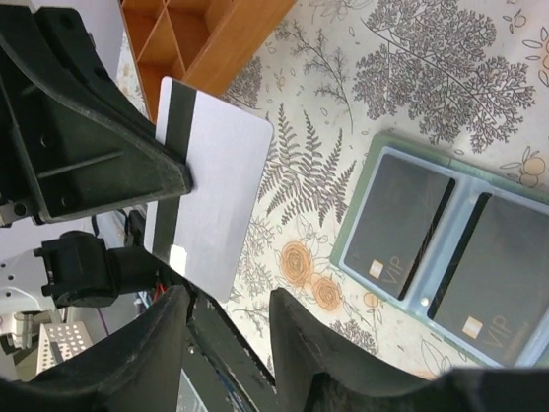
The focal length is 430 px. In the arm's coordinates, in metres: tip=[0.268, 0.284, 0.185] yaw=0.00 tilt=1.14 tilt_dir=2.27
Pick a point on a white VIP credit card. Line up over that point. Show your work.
White VIP credit card: pixel (218, 135)
Spot straight below the gripper: (466, 254)
Gap right in the picture ≈ -0.015 m
Gap up in the picture ≈ 0.057 m
Picture right, in the arm's axes = (cos(yaw), sin(yaw)) = (cos(0.00), sin(0.00)) = (1.000, 0.000)
Picture up, in the arm's axes = (-sin(yaw), cos(yaw)) = (0.000, 1.000)
Move = gap right × picture right + gap up × picture up = -0.015 × (1.000, 0.000) + 0.057 × (0.000, 1.000) = (-0.015, 0.057) m
New position = tip + move = (0.268, 0.284) + (-0.015, 0.057) = (0.253, 0.341) m
Distance to move = √((-0.015)² + 0.057²) = 0.059 m
Lined up before the move (within 0.02 m)? 0.059 ≥ 0.02, so no
